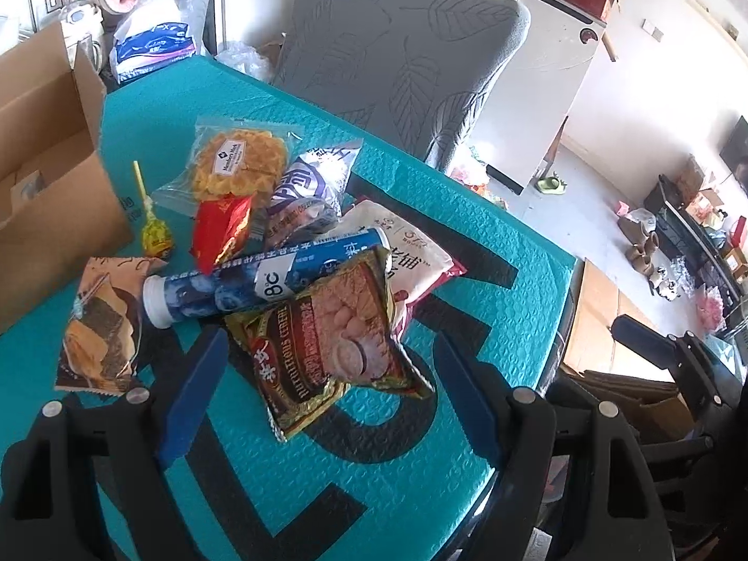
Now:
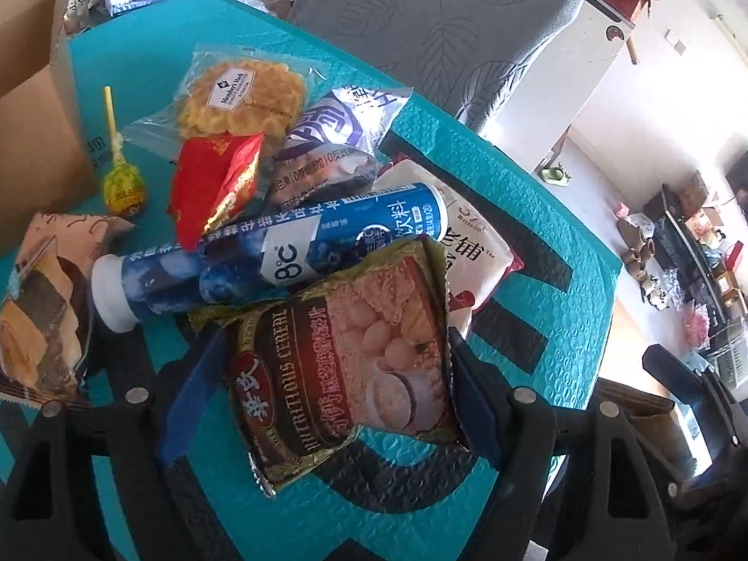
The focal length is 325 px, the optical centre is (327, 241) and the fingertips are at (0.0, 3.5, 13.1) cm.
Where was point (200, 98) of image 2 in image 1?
[206, 166]
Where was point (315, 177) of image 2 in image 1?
[293, 224]
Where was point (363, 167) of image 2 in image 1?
[322, 212]
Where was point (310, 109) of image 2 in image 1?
[286, 172]
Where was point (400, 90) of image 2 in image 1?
[355, 145]
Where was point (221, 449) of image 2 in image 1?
[246, 410]
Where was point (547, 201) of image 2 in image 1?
[496, 215]
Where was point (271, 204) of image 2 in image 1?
[267, 245]
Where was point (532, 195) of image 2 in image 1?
[480, 212]
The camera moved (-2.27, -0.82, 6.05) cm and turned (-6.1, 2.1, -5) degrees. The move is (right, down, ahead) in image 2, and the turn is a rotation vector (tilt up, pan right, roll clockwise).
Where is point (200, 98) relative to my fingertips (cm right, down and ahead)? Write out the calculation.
In image 1: (206, 166)
Lens distortion: too large to triangulate
Depth ≈ 17.1 cm
Right of the camera ≈ -7.7 cm
Down from the camera ≈ -8.7 cm
Offset = (right, down, depth) − fingertips = (-7.7, -8.7, 17.1) − (0.0, 3.5, 13.1) = (-7.7, -12.2, 4.0) cm
Between the fingers? no
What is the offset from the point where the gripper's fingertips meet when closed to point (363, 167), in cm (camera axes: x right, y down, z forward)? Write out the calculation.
In image 1: (322, 212)
Lens distortion: small
With the camera's turn undone = (322, 212) rotated by (6.1, -2.1, 5) degrees = (314, 176)
Parallax in x = 314 − 363 = -49 px
Pixels from centre = 314 − 327 = -13 px
Depth = (focal length × move right − pixels from centre × move ahead) ÷ parallax = (325 × (-2.27) − (-13) × 6.05) ÷ (-49) = (-737.75 − (-78.65)) ÷ (-49) = -659.1 ÷ (-49) = 13.5 cm
Right of the camera = (x − centre x) × depth ÷ focal length = (363 − 327) × 13.5 ÷ 325 = 1.5 cm
Down from the camera = (y − centre y) × depth ÷ focal length = (167 − 241) × 13.5 ÷ 325 = -3.1 cm
Offset = (right, down, depth) − fingertips = (1.5, -3.1, 13.5) − (0.0, 3.5, 13.1) = (1.5, -6.6, 0.4) cm
Between the fingers? no
